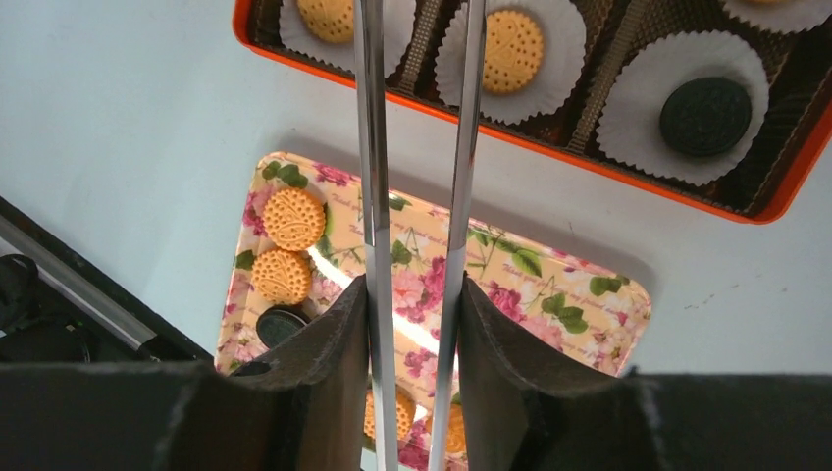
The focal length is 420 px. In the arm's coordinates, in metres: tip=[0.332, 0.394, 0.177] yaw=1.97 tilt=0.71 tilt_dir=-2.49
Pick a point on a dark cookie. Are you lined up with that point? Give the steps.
Dark cookie: pixel (705, 112)
Spot straight below the gripper: (462, 212)
Error right in the picture ≈ 0.144 m
Error up in the picture ≈ 0.068 m
Picture right, in the arm's axes = (cos(yaw), sin(yaw)) = (cos(1.97), sin(1.97)) = (-0.389, 0.921)
Picture up, in the arm's axes = (-sin(yaw), cos(yaw)) = (-0.921, -0.389)
Move = error right * picture right + error up * picture up = 0.144 * (-0.389, 0.921) + 0.068 * (-0.921, -0.389) = (-0.119, 0.106) m
New position = tip + move = (0.332, 0.394) + (-0.119, 0.106) = (0.213, 0.500) m
Distance to move = sqrt((-0.119)^2 + 0.106^2) = 0.159 m
Lined up (within 0.02 m)? 0.159 >= 0.02, so no
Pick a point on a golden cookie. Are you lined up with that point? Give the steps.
Golden cookie: pixel (292, 213)
Spot straight below the gripper: (462, 212)
Error right in the picture ≈ -0.124 m
Error up in the picture ≈ -0.002 m
Picture right, in the arm's axes = (cos(yaw), sin(yaw)) = (cos(1.97), sin(1.97)) = (-0.389, 0.921)
Picture up, in the arm's axes = (-sin(yaw), cos(yaw)) = (-0.921, -0.389)
Move = error right * picture right + error up * picture up = -0.124 * (-0.389, 0.921) + (-0.002) * (-0.921, -0.389) = (0.050, -0.113) m
New position = tip + move = (0.332, 0.394) + (0.050, -0.113) = (0.382, 0.281) m
Distance to move = sqrt(0.050^2 + (-0.113)^2) = 0.124 m
Lined up (within 0.02 m)? 0.124 >= 0.02, so no
